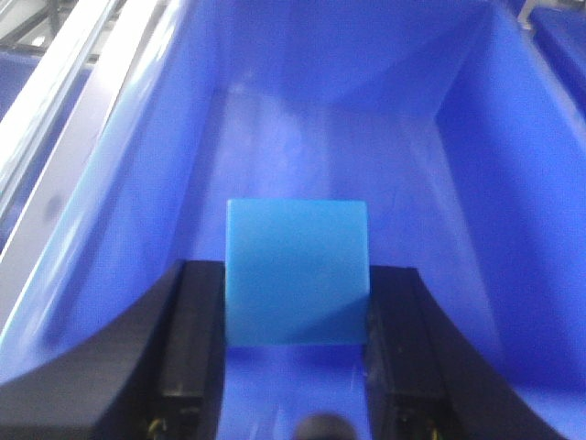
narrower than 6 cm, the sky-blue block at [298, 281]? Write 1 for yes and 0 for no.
1

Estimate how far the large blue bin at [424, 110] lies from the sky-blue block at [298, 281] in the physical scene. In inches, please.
21.9

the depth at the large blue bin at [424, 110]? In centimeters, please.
61.1

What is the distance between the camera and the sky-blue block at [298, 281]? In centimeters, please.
10.6

